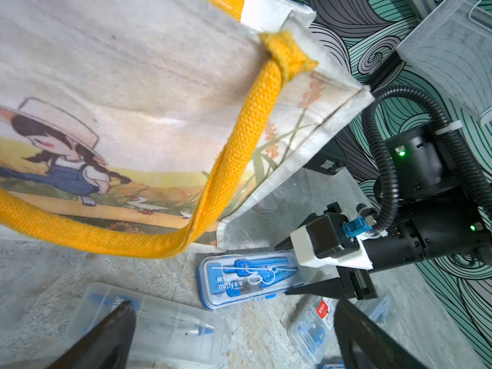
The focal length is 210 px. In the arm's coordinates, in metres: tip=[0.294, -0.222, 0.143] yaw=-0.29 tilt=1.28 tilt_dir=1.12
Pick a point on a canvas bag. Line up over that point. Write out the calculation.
Canvas bag: at (125, 76)
Going straight down, the gripper lands at: (163, 351)
Offset right in the image: about -0.074 m
Offset up in the image: about 0.058 m
Image right, in the arm's axes = (cos(yaw), sin(yaw)) = (cos(-0.29), sin(-0.29)) = (0.958, -0.286)
Image up, in the arm's axes = (-sin(yaw), cos(yaw)) = (0.286, 0.958)
Move = offset right * image right + offset up * image up = -0.074 * (0.958, -0.286) + 0.058 * (0.286, 0.958) = (-0.054, 0.077) m
Target = tip + move = (0.294, -0.222) + (-0.054, 0.077) = (0.240, -0.145) m
Distance to move = sqrt((-0.054)^2 + 0.077^2) = 0.094 m
Lined up before moving (within 0.02 m)? 0.094 >= 0.02, so no
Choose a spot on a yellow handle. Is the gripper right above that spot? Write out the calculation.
Yellow handle: at (0, 205)
Going straight down, the gripper lands at: (163, 351)
Offset right in the image: about -0.120 m
Offset up in the image: about 0.040 m
Image right, in the arm's axes = (cos(yaw), sin(yaw)) = (cos(-0.29), sin(-0.29)) = (0.958, -0.286)
Image up, in the arm's axes = (-sin(yaw), cos(yaw)) = (0.286, 0.958)
Move = offset right * image right + offset up * image up = -0.120 * (0.958, -0.286) + 0.040 * (0.286, 0.958) = (-0.104, 0.073) m
Target = tip + move = (0.294, -0.222) + (-0.104, 0.073) = (0.190, -0.149) m
Distance to move = sqrt((-0.104)^2 + 0.073^2) = 0.127 m
Lined up (within 0.02 m)? 0.127 >= 0.02, so no
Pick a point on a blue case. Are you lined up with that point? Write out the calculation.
Blue case: at (236, 278)
Going straight down, the gripper lands at: (163, 351)
Offset right in the image: about 0.067 m
Offset up in the image: about 0.069 m
Image right, in the arm's axes = (cos(yaw), sin(yaw)) = (cos(-0.29), sin(-0.29)) = (0.958, -0.286)
Image up, in the arm's axes = (-sin(yaw), cos(yaw)) = (0.286, 0.958)
Move = offset right * image right + offset up * image up = 0.067 * (0.958, -0.286) + 0.069 * (0.286, 0.958) = (0.084, 0.047) m
Target = tip + move = (0.294, -0.222) + (0.084, 0.047) = (0.378, -0.175) m
Distance to move = sqrt(0.084^2 + 0.047^2) = 0.096 m
Lined up (within 0.02 m)? 0.096 >= 0.02, so no
